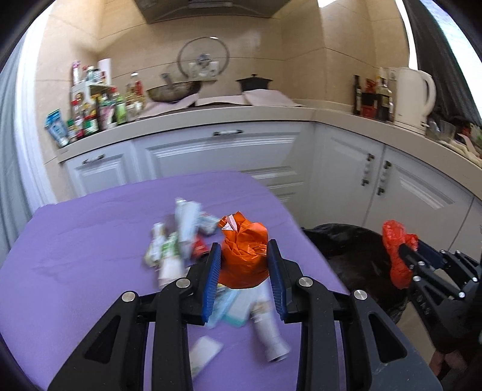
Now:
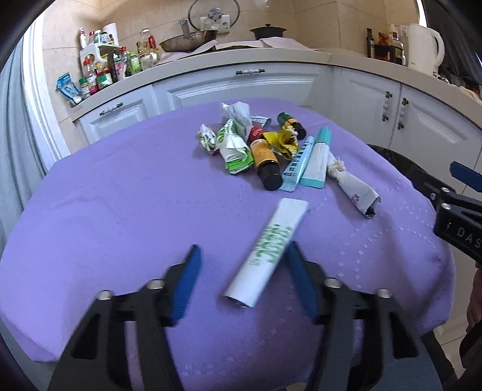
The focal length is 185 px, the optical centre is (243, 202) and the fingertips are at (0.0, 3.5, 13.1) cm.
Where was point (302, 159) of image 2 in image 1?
[229, 296]
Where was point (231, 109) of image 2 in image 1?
[181, 212]
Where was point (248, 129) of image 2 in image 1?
[189, 247]
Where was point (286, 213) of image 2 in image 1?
[200, 353]
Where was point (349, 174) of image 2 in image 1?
[267, 320]
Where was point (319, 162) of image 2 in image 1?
[244, 300]
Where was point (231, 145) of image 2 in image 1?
[166, 274]
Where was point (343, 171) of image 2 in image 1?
[265, 313]
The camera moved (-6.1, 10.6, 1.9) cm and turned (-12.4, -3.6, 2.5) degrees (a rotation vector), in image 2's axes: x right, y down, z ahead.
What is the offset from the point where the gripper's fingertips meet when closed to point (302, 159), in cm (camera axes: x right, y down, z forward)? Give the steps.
Same point in image 1: (229, 296)
Lens distortion: too large to triangulate
Estimated depth ≈ 18.2 cm
Right of the camera ≈ 6.1 cm
Down from the camera ≈ -4.4 cm
From the fingertips = (right, down, depth) − fingertips = (6.1, -4.4, 18.2) − (0.0, 3.5, 13.1) = (6.1, -7.9, 5.1) cm
Between the fingers? no
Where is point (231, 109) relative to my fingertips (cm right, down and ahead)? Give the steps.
Same point in image 1: (181, 212)
Lens distortion: too large to triangulate
Estimated depth ≈ 25.2 cm
Right of the camera ≈ -1.8 cm
Down from the camera ≈ -13.8 cm
From the fingertips = (right, down, depth) − fingertips = (-1.8, -13.8, 25.2) − (0.0, 3.5, 13.1) = (-1.8, -17.3, 12.1) cm
Between the fingers? no
